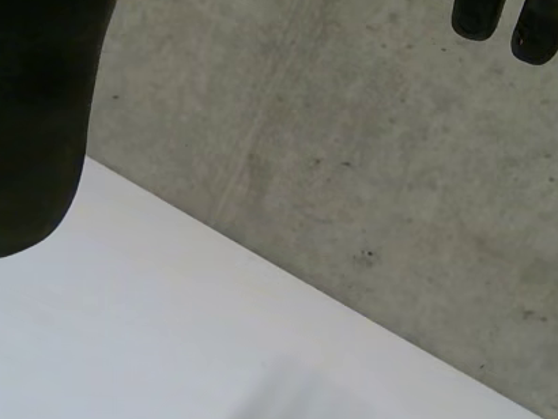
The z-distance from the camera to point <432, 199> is 64.3 centimetres.
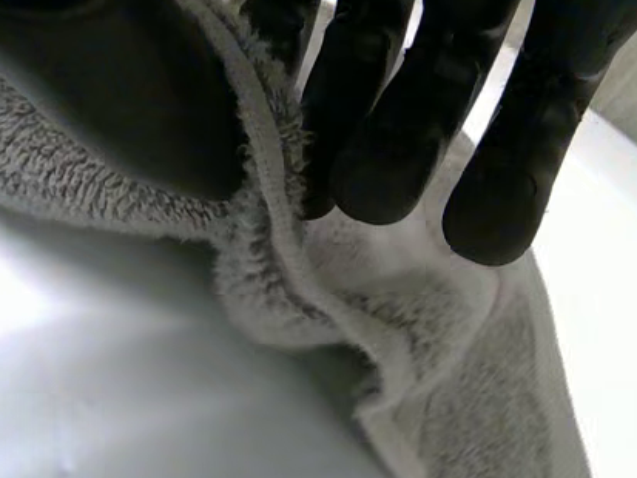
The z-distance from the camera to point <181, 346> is 16.8 centimetres.
